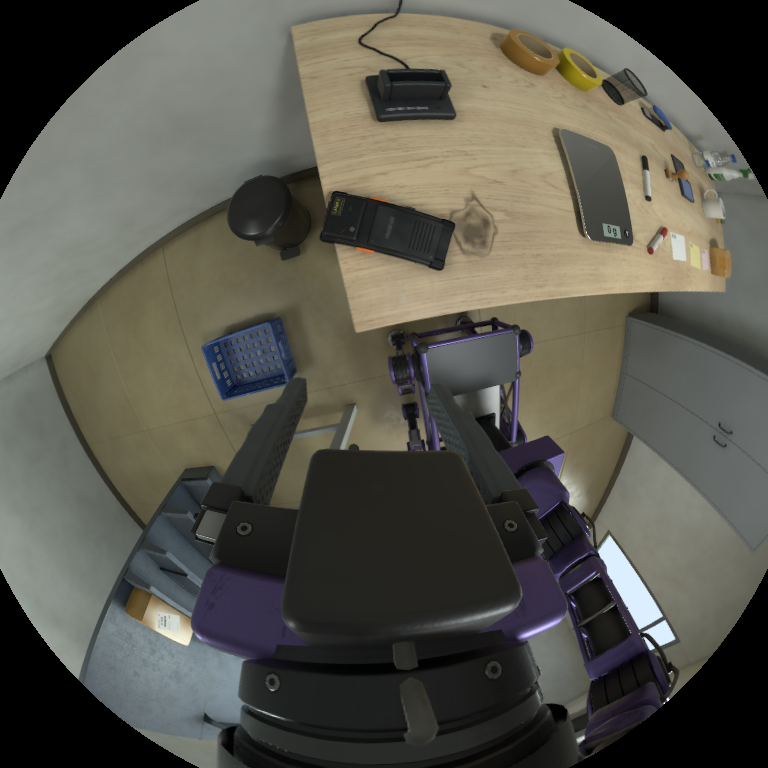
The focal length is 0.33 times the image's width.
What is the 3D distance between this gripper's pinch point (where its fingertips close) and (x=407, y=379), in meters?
0.642

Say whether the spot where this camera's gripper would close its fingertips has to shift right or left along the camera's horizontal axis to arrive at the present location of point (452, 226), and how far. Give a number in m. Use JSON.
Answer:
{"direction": "right", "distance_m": 0.098}

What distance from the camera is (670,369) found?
92.4 cm

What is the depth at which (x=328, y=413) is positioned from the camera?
137.5 centimetres

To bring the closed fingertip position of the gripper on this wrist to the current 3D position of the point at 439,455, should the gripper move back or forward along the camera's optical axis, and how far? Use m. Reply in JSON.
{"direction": "back", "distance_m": 0.119}

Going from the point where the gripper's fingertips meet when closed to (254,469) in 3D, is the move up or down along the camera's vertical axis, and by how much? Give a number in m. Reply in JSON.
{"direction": "down", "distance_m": 0.026}

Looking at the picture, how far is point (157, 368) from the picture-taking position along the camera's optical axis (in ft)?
3.848

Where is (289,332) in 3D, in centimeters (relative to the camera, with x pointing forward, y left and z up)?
(118.8, 46.5, 25.3)

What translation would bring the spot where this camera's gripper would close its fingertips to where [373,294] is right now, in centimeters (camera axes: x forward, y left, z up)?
(15.7, 0.4, 12.4)

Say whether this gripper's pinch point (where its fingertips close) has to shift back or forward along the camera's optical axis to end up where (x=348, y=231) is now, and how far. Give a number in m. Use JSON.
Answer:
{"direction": "forward", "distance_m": 0.099}

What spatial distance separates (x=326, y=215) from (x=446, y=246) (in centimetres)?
15.6

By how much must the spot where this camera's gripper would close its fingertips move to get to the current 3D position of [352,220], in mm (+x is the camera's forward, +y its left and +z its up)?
(94, 27, 200)

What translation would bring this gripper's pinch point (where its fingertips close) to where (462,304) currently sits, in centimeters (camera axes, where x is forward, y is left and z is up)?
(17.0, -12.1, 11.7)

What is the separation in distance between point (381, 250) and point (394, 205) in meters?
0.063

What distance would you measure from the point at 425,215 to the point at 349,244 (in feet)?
0.340

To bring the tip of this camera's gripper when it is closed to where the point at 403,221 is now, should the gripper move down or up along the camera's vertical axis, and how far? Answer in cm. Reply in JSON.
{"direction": "up", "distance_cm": 20.6}

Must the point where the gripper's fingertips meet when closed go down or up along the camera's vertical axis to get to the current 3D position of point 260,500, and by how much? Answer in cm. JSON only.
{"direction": "down", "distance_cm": 3.5}

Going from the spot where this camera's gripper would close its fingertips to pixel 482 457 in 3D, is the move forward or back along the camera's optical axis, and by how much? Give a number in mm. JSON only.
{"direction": "back", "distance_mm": 70}

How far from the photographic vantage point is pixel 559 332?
50.82 inches

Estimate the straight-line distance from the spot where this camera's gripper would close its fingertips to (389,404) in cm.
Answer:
121.9
